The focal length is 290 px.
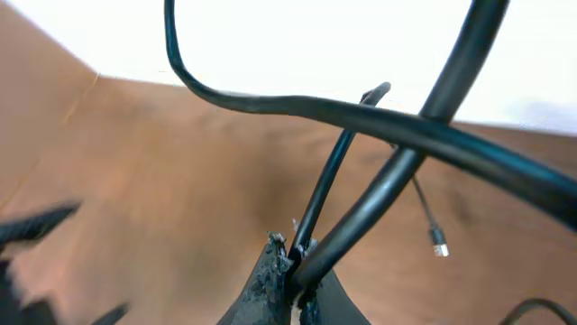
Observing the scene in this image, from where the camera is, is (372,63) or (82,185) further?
(82,185)

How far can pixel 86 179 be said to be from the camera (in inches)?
29.52

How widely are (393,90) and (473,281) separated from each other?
0.291 meters

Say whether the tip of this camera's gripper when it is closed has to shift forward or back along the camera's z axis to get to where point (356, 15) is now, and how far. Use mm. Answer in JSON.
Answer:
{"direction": "forward", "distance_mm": 273}

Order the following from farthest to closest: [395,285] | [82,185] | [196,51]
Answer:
[82,185], [196,51], [395,285]

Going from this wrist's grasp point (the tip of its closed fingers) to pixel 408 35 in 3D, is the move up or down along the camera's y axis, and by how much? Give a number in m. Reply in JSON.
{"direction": "up", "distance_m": 0.192}

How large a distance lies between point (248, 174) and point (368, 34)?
32.7cm

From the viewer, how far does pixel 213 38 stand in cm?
52.9

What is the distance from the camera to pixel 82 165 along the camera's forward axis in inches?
30.69

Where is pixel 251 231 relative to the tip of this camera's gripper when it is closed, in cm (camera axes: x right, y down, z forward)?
(-6.0, 9.0, 42.4)

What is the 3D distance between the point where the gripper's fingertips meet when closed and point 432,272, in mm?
381

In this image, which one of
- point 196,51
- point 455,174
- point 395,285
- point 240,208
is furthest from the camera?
point 196,51

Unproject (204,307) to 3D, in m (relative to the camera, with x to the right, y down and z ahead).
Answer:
(-0.137, 0.246, 0.489)

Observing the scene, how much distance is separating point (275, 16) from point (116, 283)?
1.877 ft

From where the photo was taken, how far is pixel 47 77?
852 mm

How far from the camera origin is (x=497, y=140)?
0.439m

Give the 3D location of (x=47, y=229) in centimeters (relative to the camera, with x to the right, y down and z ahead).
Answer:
(-21.2, 6.1, 25.7)

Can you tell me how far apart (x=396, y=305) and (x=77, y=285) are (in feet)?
2.058

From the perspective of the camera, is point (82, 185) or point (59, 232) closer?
point (59, 232)

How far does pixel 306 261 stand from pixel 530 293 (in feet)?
1.404

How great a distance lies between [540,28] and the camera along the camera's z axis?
29.7cm

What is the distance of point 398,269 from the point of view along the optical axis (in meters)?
0.412

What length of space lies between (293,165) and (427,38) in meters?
0.296

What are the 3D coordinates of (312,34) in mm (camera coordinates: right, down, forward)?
(39, -185, 427)

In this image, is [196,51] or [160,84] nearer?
[196,51]

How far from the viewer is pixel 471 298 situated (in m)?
0.369

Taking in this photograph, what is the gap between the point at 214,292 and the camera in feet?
1.621
